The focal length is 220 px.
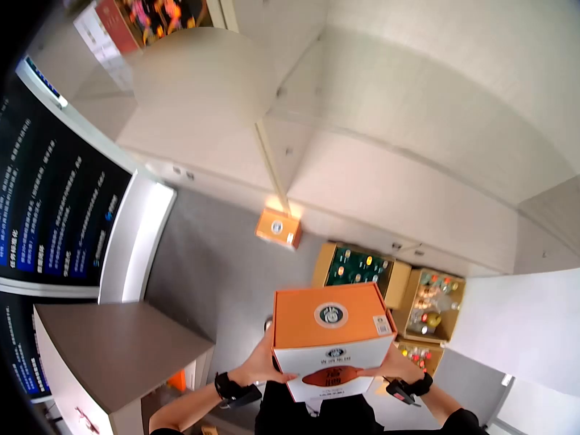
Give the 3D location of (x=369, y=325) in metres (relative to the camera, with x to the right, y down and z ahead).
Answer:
(0.108, 0.153, 0.273)

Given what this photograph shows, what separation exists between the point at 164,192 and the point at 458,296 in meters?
1.994

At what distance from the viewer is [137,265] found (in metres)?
1.269

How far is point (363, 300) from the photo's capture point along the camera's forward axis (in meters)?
0.313

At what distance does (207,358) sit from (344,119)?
137.1 cm

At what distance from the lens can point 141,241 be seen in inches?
51.38

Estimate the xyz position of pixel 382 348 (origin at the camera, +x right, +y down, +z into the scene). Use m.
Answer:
(0.129, 0.194, 0.266)

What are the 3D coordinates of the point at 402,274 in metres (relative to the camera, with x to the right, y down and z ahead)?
(0.578, 0.298, 1.032)

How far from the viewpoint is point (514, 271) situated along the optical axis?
591 mm

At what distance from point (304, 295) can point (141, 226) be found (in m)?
1.475

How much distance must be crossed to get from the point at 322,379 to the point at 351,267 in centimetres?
79.2

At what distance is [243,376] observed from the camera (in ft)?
1.038

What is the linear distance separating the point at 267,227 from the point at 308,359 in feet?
2.443

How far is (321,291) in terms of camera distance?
1.135ft

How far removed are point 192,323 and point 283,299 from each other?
1.205 meters

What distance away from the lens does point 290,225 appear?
0.992 m

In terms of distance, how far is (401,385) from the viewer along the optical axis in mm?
302

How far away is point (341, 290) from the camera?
0.339 m
